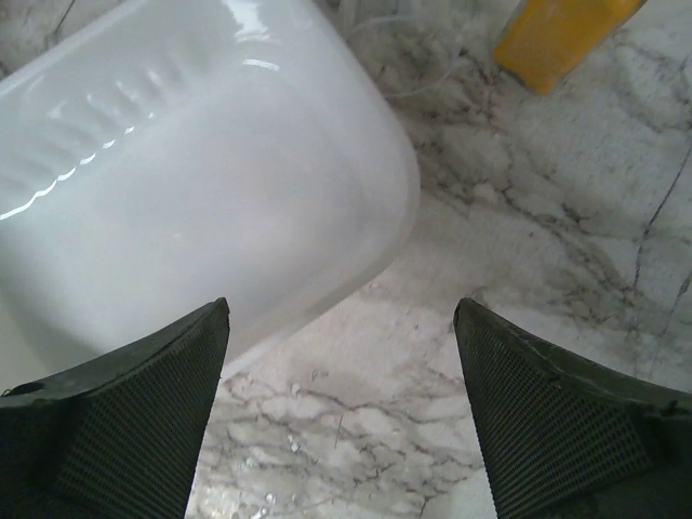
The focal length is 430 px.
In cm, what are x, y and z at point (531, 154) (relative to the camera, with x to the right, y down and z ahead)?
(10.8, -6.3, 24.8)

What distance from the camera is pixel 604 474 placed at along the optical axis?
6.6 cm

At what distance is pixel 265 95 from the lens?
24.9 cm

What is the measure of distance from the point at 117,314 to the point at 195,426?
158mm

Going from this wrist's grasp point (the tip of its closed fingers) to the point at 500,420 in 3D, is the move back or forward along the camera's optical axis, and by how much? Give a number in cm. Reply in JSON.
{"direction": "back", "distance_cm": 4.0}

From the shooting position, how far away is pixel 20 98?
0.629ft

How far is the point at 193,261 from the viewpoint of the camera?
24.5cm

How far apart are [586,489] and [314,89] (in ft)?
0.771

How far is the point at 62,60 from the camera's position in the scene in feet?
0.610

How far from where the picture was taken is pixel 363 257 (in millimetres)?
246

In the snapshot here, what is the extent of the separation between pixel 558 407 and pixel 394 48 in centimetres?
23.0

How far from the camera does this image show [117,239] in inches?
9.69

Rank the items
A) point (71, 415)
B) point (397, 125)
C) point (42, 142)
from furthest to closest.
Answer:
point (42, 142) → point (397, 125) → point (71, 415)

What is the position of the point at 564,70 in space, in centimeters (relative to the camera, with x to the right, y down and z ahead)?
(11.1, -9.8, 21.6)

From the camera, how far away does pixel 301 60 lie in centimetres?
24.5

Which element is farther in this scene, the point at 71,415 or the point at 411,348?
the point at 411,348

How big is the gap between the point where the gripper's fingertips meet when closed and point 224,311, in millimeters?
37

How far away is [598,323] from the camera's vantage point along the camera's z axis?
24.4 cm

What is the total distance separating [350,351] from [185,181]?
138 millimetres

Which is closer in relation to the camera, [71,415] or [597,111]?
[71,415]

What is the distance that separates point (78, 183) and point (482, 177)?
23.7 cm

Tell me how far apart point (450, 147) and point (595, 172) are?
3.42 inches

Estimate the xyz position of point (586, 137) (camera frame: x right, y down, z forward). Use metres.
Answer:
(0.141, -0.073, 0.249)

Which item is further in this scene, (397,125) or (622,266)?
(622,266)

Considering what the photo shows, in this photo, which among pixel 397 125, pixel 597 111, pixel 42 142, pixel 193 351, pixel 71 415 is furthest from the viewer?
pixel 597 111

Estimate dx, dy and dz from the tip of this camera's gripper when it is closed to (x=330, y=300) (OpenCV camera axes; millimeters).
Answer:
(-4, 2, 70)

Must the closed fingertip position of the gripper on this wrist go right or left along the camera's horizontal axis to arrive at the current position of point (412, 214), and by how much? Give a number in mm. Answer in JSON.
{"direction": "right", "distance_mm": 33}
